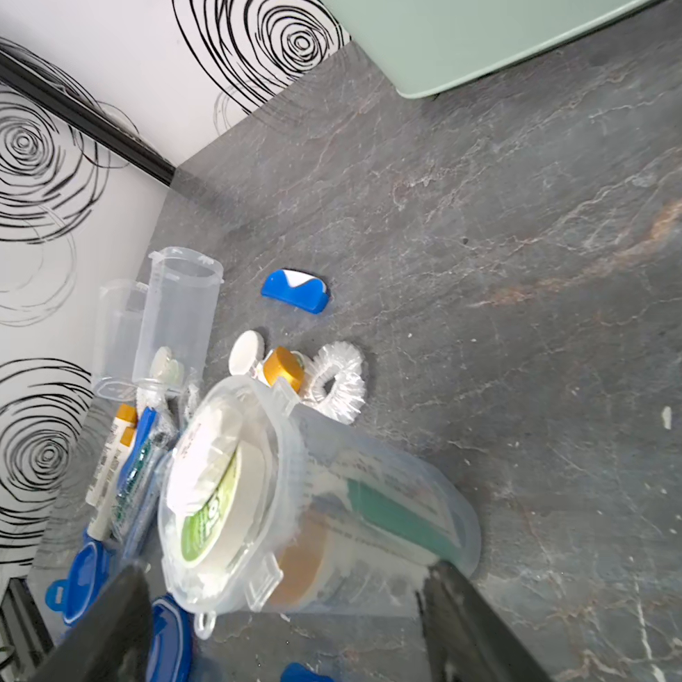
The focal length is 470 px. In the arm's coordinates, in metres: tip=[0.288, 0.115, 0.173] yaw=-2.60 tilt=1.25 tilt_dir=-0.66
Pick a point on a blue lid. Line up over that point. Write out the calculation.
Blue lid: at (172, 624)
Where the gripper would land: (594, 637)
Offset right in the picture ≈ -0.315 m
Offset up in the picture ≈ 0.020 m
Picture right, in the arm's axes = (cos(yaw), sin(yaw)) = (cos(-2.60), sin(-2.60)) = (-0.857, -0.516)
Picture up, in the arm's axes = (-sin(yaw), cos(yaw)) = (0.516, -0.857)
Move = offset right · picture right + offset up · picture up = -0.315 · (-0.857, -0.516) + 0.020 · (0.516, -0.857) = (0.280, 0.145) m
New position = tip + move = (0.288, 0.115) + (0.280, 0.145) = (0.568, 0.260) m
Length of the move = √(0.280² + 0.145²) = 0.315 m
Lined up before the move (within 0.02 m)? 0.315 ≥ 0.02, so no
